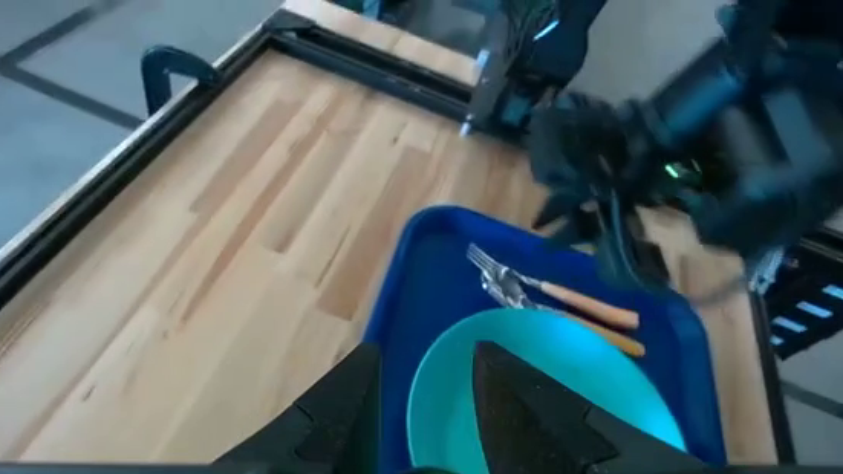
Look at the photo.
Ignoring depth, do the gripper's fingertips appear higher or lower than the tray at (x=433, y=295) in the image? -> The gripper's fingertips are lower in the image.
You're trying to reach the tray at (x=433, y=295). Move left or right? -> Confirmed: right.
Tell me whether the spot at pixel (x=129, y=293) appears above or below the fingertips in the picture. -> In the picture, the spot at pixel (x=129, y=293) is above the fingertips.
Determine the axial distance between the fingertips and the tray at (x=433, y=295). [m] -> About 0.392 m along the axis.
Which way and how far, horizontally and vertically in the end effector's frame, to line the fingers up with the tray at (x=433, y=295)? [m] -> You'd move 0.037 m to the right and 0.140 m down.
